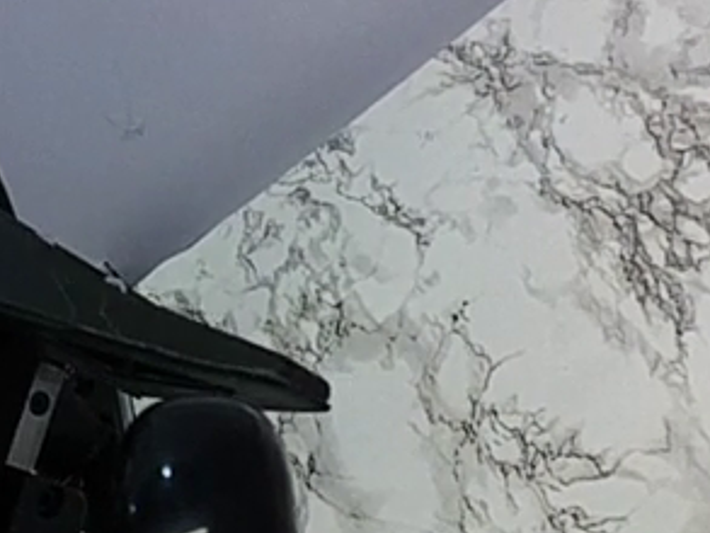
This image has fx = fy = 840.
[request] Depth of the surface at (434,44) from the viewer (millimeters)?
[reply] ~738 millimeters.
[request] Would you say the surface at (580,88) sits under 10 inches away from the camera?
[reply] No.
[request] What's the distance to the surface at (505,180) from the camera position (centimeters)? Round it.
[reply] ~52 centimeters.
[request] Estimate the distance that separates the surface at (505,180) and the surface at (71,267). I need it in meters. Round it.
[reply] ~0.42 meters.
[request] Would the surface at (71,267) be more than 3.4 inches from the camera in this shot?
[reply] Yes.
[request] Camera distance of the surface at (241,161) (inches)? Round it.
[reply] ~29 inches.
